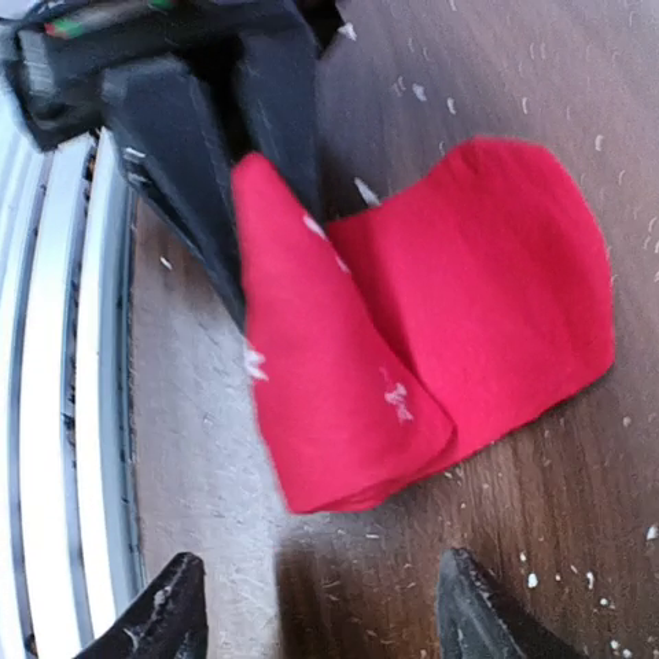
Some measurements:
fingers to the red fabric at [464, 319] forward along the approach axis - 5.6cm
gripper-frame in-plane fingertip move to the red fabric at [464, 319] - 4.2cm right, 3.8cm up
